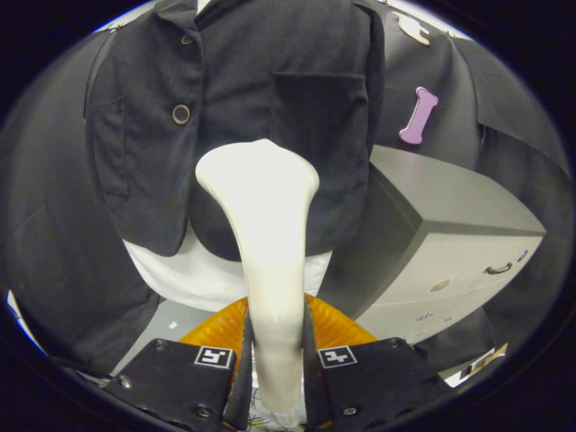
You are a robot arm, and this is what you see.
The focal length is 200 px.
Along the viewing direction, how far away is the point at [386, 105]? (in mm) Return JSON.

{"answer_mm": 501}

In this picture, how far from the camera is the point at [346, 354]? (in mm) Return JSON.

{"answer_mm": 61}

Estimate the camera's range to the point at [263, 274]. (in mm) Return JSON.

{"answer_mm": 113}

